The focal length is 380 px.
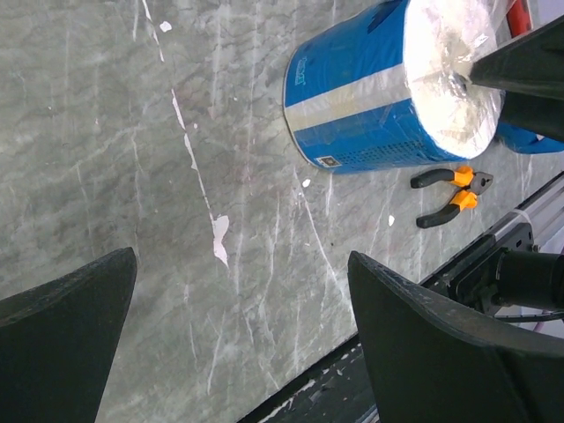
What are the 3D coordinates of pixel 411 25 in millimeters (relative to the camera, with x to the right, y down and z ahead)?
(66, -96, 201)

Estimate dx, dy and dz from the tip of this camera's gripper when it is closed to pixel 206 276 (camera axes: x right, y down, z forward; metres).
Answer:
(-0.031, 0.023, 0.091)

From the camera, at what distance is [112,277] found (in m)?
0.121

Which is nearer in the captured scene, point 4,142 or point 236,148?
point 4,142

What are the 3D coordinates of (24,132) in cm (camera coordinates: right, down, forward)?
(-12.7, -3.9, 17.8)

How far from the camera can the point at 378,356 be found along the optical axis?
0.116 m

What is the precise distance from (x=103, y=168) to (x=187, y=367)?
0.425ft

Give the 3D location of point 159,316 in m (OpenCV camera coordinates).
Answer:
(-0.072, 0.062, 0.220)

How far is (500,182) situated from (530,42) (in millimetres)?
305

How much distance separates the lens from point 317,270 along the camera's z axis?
29.9 cm

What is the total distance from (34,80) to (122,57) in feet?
0.157

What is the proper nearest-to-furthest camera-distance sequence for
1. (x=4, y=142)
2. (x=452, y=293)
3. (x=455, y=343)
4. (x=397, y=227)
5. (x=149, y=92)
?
(x=455, y=343), (x=4, y=142), (x=149, y=92), (x=397, y=227), (x=452, y=293)

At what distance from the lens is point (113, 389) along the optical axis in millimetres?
203

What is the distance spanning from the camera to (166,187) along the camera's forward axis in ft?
0.734

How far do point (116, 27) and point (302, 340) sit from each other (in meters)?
0.242

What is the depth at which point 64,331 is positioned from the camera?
9.0 centimetres

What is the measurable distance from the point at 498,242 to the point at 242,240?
0.362 meters

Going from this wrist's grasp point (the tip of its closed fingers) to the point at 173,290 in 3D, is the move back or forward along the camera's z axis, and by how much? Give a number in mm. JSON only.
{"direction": "forward", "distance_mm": 77}

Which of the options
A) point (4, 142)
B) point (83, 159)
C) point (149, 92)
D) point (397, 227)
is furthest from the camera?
point (397, 227)

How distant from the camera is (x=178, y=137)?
0.751 feet

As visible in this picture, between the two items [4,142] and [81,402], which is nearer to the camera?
[81,402]

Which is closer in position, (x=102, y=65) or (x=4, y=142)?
(x=4, y=142)

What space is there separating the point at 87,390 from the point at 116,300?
3.1cm

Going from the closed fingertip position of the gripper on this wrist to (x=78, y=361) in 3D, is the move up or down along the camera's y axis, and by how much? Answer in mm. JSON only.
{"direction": "down", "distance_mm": 22}

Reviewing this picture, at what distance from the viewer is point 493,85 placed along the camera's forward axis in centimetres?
23.3

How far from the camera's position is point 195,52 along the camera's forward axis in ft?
0.776

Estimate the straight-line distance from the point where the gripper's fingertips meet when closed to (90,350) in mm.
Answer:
62
